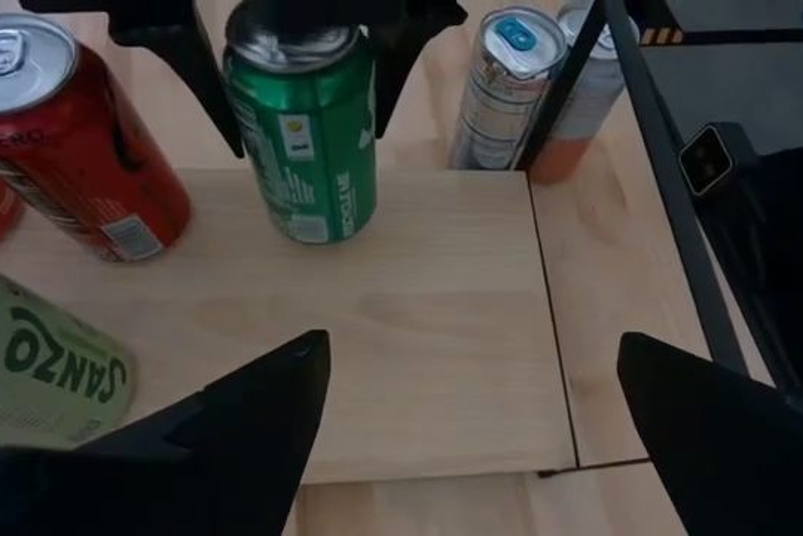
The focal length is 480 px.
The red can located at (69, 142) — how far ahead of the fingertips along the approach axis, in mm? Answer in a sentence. The forward offset of the red can located at (69, 142) from the gripper's fingertips along the gripper's pointing direction is 106 millimeters.
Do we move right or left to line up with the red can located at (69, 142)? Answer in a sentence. The red can located at (69, 142) lies to the gripper's left.
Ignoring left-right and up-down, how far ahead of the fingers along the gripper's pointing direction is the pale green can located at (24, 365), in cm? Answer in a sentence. The fingertips would come level with the pale green can located at (24, 365) after a forward move of 5.9 centimeters.
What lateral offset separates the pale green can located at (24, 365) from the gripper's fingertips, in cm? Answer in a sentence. For the fingers to line up with the pale green can located at (24, 365), the hand should shift 16.5 centimeters to the left.
